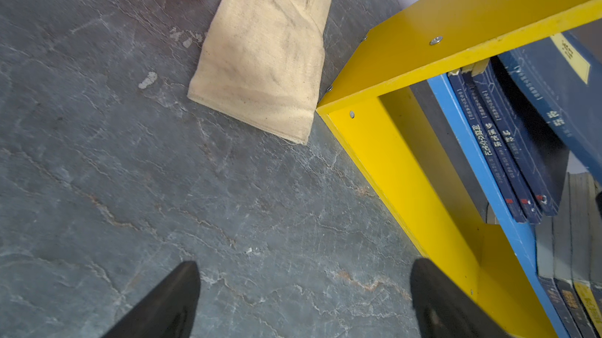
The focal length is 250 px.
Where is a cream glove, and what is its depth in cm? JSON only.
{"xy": [257, 74], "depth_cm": 25.8}
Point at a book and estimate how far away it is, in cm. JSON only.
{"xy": [460, 88], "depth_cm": 20.8}
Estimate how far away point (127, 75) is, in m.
0.191
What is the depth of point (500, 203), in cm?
25.8
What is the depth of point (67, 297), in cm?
15.3
